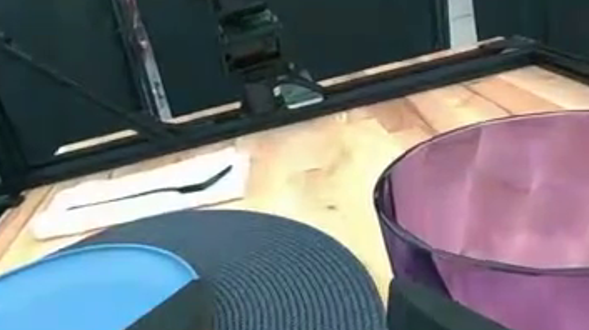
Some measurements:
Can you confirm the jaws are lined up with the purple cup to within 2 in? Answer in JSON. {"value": false}
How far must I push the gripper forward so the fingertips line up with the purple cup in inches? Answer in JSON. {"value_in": 2.6}
